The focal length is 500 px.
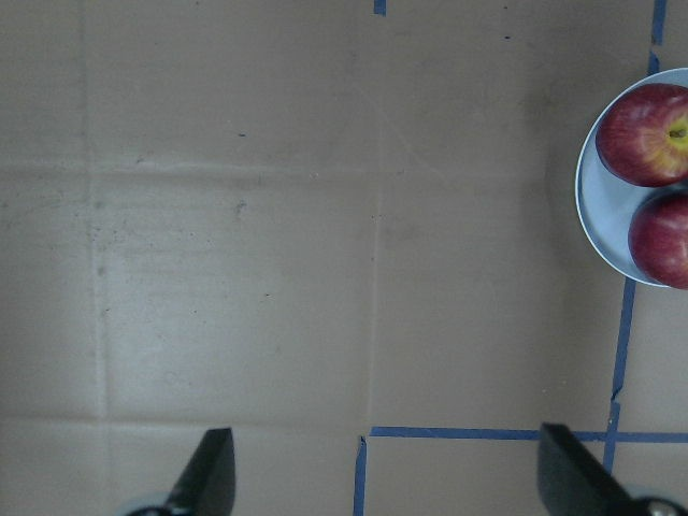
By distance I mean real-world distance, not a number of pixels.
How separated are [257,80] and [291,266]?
0.160 meters

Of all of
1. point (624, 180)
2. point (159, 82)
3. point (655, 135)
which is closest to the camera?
point (655, 135)

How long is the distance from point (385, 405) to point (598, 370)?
19.9 cm

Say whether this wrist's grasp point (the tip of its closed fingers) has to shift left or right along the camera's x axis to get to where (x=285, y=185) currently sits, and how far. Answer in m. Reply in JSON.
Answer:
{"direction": "left", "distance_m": 0.064}

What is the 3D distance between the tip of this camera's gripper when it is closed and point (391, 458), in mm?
339

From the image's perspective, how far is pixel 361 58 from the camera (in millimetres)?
416

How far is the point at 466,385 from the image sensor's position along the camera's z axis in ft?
1.512

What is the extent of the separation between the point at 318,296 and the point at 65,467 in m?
0.292

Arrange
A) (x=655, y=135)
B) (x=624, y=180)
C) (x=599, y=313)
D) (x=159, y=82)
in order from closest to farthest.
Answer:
1. (x=655, y=135)
2. (x=624, y=180)
3. (x=159, y=82)
4. (x=599, y=313)

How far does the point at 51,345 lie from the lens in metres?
0.451

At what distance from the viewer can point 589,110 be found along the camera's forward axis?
0.422 metres

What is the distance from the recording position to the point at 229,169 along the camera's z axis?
0.429 m

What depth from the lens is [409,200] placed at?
0.434 m

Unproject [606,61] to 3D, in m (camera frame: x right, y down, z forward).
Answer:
(0.219, -0.166, 0.416)

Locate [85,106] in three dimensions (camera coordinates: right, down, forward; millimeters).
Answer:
(-220, -129, 421)

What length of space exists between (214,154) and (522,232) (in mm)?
276

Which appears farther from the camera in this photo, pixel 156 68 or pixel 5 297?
pixel 5 297

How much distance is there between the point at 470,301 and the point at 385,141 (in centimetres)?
16.1

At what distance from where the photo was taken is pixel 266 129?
424 mm

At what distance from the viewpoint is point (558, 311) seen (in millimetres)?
450

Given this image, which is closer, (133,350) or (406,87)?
(406,87)

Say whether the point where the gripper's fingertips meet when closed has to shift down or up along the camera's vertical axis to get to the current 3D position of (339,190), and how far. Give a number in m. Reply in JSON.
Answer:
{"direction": "up", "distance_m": 0.118}

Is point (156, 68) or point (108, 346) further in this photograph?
point (108, 346)

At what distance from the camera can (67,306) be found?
1.462ft

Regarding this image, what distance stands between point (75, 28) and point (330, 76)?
0.704ft

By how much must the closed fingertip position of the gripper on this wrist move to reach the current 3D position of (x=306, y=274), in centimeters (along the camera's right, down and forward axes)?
(-4.6, -4.5, 28.3)

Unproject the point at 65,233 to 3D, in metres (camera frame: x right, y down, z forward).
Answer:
(-0.245, -0.023, 0.436)
